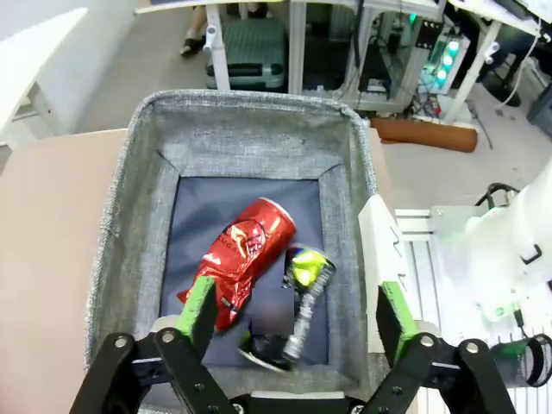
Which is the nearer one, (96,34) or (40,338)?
(40,338)

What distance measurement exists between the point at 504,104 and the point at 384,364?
7.568 feet

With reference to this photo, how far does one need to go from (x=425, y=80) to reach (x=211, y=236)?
180.3 centimetres

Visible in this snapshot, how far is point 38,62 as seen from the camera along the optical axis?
53.4 centimetres

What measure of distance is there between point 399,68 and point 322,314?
1502 mm

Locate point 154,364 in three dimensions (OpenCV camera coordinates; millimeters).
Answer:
(-40, 50, 89)

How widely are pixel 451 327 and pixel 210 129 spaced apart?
0.441 meters

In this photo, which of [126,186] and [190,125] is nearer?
[126,186]

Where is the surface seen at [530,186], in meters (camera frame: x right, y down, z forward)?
(0.306, -0.030, 0.286)

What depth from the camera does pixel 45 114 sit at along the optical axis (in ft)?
2.009

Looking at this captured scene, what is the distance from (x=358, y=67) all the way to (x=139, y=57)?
1550 mm

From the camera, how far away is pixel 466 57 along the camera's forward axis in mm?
1471

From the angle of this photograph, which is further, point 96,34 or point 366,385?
point 96,34

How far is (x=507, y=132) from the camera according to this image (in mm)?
1570

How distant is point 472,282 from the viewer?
0.396m

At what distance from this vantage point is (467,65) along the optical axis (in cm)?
149.1

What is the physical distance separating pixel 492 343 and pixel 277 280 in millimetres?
389

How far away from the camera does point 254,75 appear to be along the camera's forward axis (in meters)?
1.408

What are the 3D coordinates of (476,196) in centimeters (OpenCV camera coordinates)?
(101.1, -7.8, 135.3)

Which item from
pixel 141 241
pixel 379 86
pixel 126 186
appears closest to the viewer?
pixel 126 186

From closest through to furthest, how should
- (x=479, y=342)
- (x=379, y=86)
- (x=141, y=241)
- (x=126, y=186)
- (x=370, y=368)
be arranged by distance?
(x=479, y=342) < (x=370, y=368) < (x=126, y=186) < (x=141, y=241) < (x=379, y=86)

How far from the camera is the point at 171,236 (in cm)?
32.3

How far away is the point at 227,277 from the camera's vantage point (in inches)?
10.30
